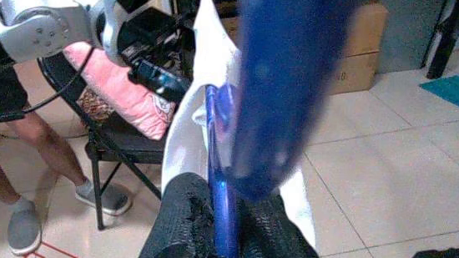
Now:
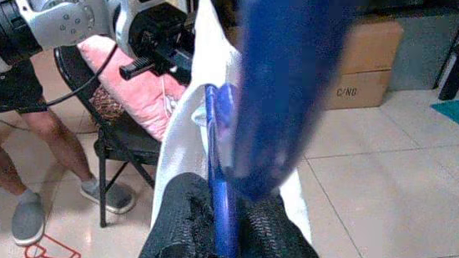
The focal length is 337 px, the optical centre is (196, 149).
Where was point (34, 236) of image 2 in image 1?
[31, 245]
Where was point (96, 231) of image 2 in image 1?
[94, 235]
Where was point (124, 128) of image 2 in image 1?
[115, 128]
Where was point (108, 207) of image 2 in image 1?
[104, 209]
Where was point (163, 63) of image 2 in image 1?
moved
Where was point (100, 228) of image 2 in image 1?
[98, 231]
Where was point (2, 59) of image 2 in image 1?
moved
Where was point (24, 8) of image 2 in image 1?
moved
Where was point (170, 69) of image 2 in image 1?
moved
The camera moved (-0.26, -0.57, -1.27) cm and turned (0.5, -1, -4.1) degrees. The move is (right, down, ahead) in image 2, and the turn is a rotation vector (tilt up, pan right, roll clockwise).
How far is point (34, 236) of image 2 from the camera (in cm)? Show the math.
Same point in image 1: (31, 245)
Lens distortion: small
With the camera's turn undone = (31, 245) rotated by (-0.5, 1, 4.1) degrees = (31, 236)
Parallax in x = 31 − 34 = -3 px, too small to triangulate
Estimated depth ≈ 116.8 cm
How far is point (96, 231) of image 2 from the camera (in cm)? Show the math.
Same point in image 1: (94, 235)
Lens distortion: small
With the camera's turn undone = (94, 235) rotated by (-0.5, 1, 4.1) degrees = (94, 230)
Parallax in x = 94 − 96 = -2 px, too small to triangulate
Estimated depth ≈ 119.3 cm
